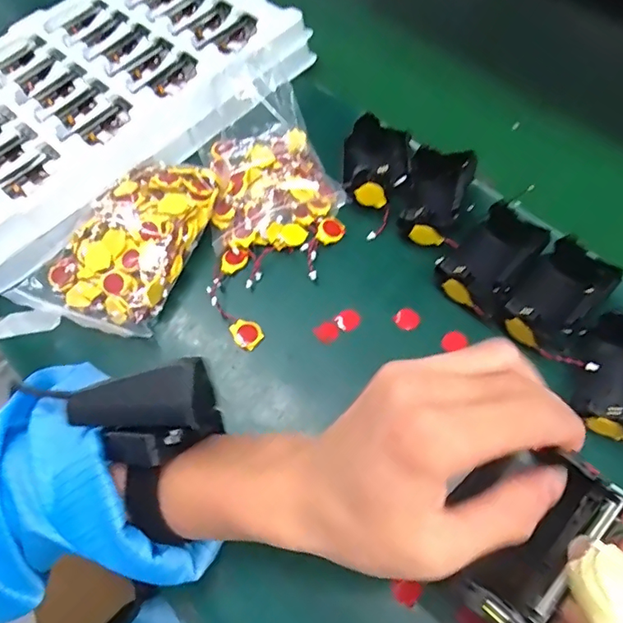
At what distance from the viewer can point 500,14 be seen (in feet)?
3.862

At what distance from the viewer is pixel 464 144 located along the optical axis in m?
1.347

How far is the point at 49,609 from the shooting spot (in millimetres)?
683

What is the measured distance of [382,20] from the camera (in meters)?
1.169

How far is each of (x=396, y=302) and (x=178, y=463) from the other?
0.190 meters

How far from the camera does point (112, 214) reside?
39.0 centimetres

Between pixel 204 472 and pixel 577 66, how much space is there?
1.337m

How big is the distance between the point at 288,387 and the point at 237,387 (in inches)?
1.43

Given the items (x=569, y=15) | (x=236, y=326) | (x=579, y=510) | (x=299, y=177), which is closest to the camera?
(x=579, y=510)

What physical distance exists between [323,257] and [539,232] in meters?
0.154

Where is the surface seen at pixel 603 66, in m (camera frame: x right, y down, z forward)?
(0.678, -0.569, 1.177)

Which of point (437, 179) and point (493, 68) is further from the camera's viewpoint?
point (493, 68)

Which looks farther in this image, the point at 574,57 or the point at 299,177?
the point at 574,57

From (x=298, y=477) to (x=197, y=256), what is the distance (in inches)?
9.02

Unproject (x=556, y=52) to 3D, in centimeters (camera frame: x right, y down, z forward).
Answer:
(57.7, -61.0, 119.3)

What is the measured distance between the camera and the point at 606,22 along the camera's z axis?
1.130 metres

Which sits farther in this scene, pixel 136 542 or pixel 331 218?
pixel 331 218

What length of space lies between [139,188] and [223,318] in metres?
0.127

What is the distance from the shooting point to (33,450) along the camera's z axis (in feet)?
0.869

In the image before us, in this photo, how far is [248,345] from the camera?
363mm

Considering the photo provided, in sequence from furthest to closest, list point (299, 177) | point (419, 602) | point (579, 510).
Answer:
point (299, 177) → point (419, 602) → point (579, 510)

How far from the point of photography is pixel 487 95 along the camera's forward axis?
50.44 inches

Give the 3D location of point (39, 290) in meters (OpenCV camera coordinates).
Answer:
(-0.211, -0.016, 0.393)
